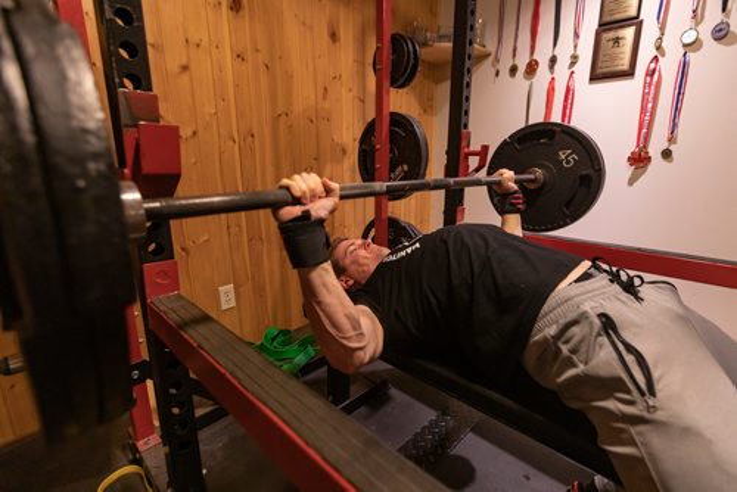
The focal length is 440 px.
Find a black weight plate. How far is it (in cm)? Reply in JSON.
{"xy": [557, 170], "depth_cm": 169.7}
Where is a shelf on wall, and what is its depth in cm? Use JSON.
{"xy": [447, 53], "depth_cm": 259.1}
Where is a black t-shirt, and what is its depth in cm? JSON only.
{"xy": [463, 298], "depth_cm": 116.6}
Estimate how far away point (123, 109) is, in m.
0.982
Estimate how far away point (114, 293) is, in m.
0.496
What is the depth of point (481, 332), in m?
1.132
